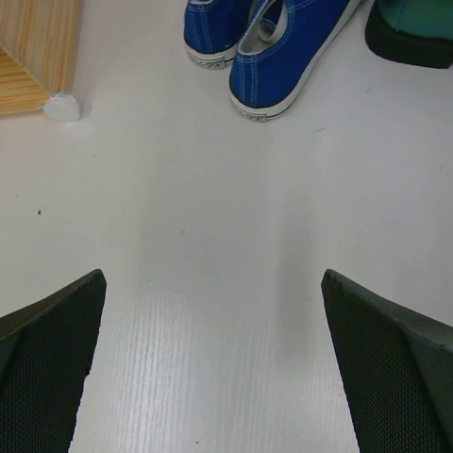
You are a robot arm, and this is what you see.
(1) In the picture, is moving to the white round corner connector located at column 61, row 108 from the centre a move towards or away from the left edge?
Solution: towards
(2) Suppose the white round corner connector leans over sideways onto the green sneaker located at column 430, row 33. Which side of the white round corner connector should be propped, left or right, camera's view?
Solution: right
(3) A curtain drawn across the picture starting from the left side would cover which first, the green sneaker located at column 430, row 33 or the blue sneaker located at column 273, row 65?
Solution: the blue sneaker
